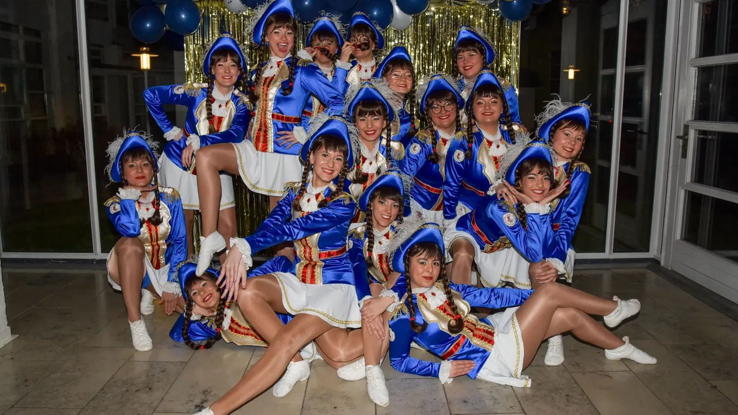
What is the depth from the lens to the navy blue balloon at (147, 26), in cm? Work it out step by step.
Opposite edges: (147, 5), (147, 43)
Real size across the view ≈ 26.5 cm
Size in the image = 43 − 5 = 38 px
Focal length ≈ 640 px
Depth = focal length × real size ÷ size in the image = 640 × 26.5 ÷ 38 = 446.3 cm
